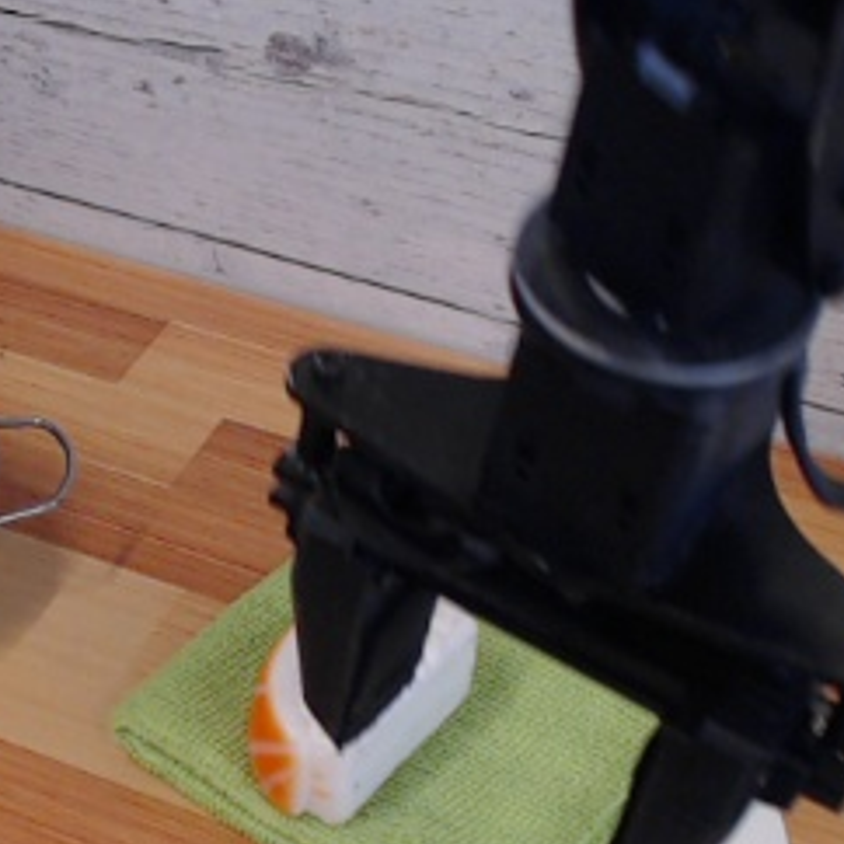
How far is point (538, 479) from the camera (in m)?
0.300
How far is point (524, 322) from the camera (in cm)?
28.5
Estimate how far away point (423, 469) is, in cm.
31.5
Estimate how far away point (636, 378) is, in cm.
26.8
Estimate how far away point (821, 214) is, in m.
0.248
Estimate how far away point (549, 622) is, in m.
0.325
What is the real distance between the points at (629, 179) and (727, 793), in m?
0.096
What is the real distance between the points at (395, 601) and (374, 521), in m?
0.025
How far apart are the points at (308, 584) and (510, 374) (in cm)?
6.0
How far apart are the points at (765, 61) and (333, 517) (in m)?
0.103
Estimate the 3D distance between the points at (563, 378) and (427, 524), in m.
0.051
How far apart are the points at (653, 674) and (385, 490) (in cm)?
5.0
